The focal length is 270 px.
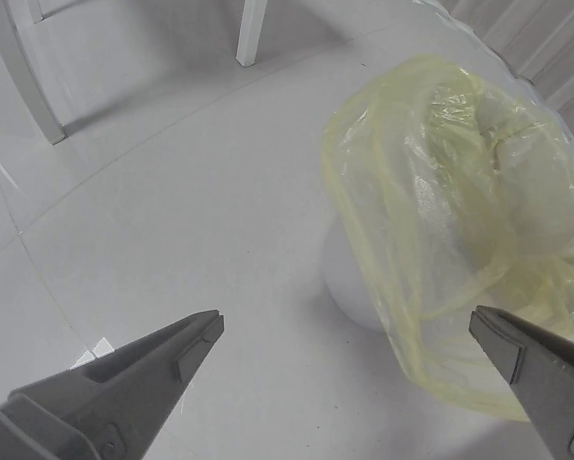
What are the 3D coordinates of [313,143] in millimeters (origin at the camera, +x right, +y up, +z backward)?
(40, 135, -418)

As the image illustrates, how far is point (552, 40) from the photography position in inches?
22.90

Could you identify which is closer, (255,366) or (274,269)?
(255,366)

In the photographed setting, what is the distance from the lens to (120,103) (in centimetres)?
36.2

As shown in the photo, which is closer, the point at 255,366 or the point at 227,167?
the point at 255,366

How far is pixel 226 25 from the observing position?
1.547 ft

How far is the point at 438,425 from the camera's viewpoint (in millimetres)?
304

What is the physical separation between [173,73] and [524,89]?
1297 millimetres

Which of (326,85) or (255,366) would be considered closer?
(255,366)

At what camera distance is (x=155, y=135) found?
0.36 m

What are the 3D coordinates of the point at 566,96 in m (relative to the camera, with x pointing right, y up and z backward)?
(1.190, 0.534, -0.694)

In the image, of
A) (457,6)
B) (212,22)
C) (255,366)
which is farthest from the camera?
(457,6)

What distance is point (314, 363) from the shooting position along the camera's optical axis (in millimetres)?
311

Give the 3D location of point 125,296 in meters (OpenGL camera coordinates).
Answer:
(-0.181, -0.078, -0.292)

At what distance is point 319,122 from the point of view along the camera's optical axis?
1.435 feet

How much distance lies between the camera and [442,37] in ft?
2.38

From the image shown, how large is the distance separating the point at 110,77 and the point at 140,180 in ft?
0.69

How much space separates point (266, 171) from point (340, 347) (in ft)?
0.82

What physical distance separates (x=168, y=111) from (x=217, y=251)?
22.4cm

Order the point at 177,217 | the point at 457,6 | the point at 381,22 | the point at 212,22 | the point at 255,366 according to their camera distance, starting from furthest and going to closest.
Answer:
the point at 457,6 → the point at 381,22 → the point at 212,22 → the point at 177,217 → the point at 255,366

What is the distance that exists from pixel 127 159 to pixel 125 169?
0.01m

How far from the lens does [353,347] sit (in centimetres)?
32.6

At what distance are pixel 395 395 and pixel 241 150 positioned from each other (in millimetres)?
389
